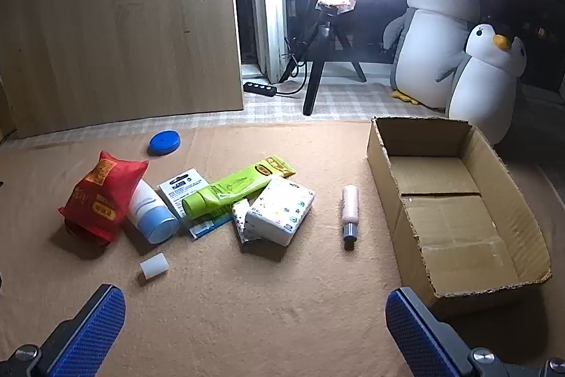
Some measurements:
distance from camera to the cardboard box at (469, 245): 302mm
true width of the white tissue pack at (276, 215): 55mm
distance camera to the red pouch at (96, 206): 339mm
